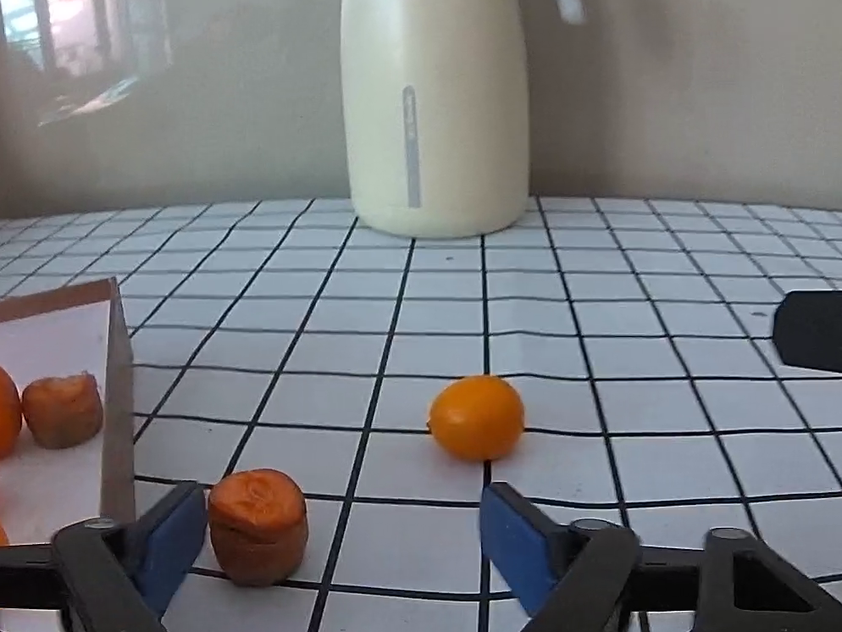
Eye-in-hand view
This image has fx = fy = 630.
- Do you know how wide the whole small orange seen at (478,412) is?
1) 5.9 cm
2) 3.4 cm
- 2
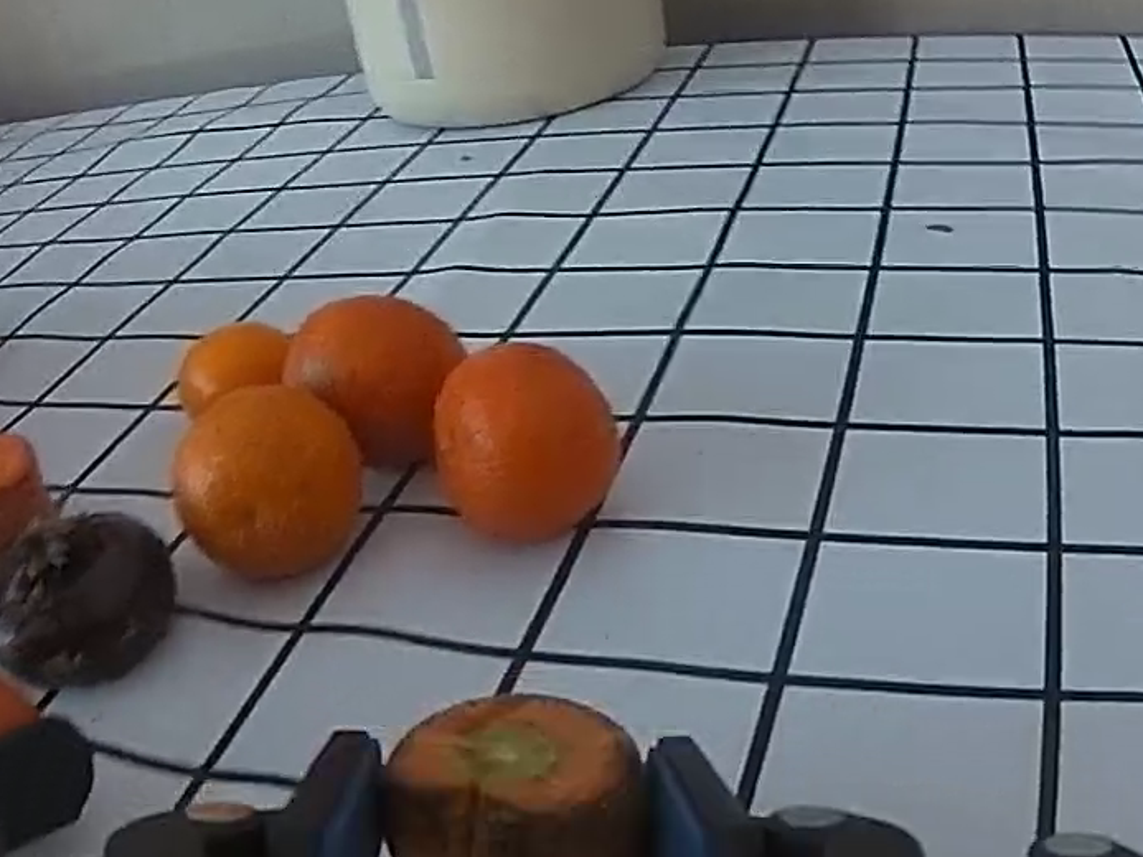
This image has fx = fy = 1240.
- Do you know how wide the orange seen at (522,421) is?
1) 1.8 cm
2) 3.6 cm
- 2
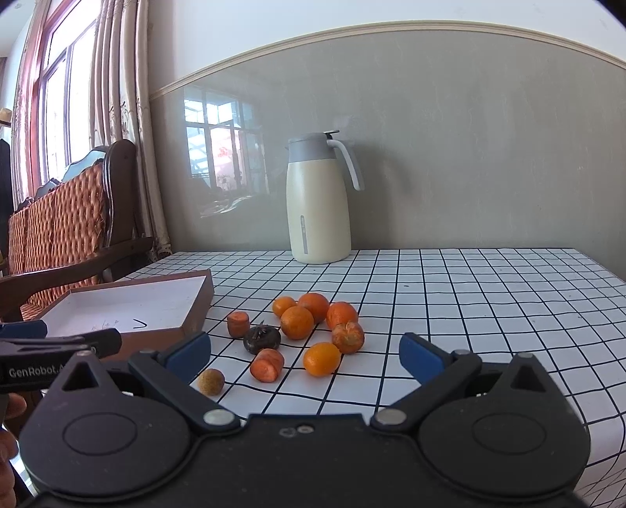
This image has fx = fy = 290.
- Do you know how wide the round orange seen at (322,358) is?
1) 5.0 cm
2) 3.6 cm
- 2
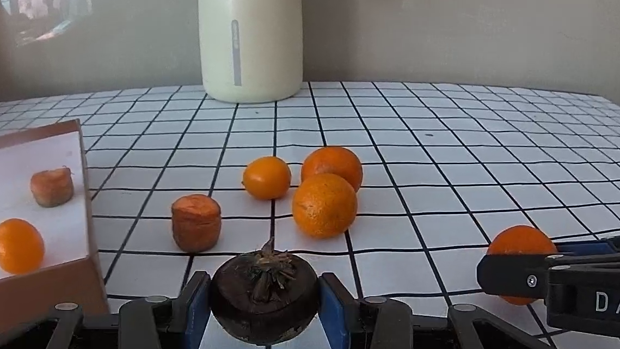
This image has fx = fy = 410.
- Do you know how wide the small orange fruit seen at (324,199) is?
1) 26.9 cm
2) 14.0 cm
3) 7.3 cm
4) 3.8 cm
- 4
